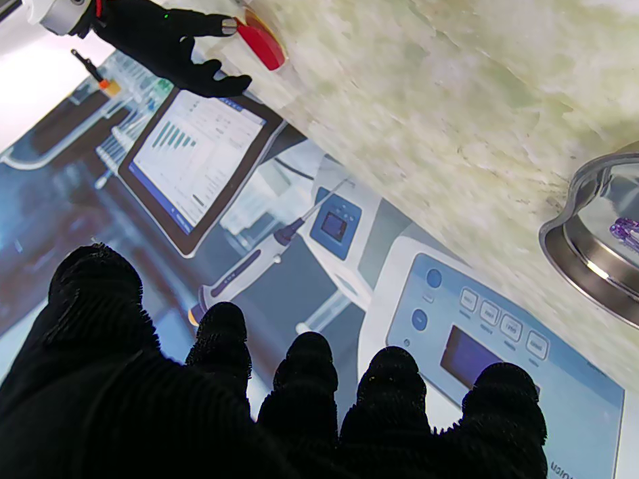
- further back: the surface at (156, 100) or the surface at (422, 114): the surface at (156, 100)
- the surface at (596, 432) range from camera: 0.519 meters
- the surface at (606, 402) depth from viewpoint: 0.534 meters
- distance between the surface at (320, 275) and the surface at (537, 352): 0.358 meters
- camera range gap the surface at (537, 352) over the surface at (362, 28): 0.285 meters
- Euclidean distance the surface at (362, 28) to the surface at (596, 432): 0.586 meters
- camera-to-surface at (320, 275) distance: 0.697 meters
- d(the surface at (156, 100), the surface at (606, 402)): 1.131 meters
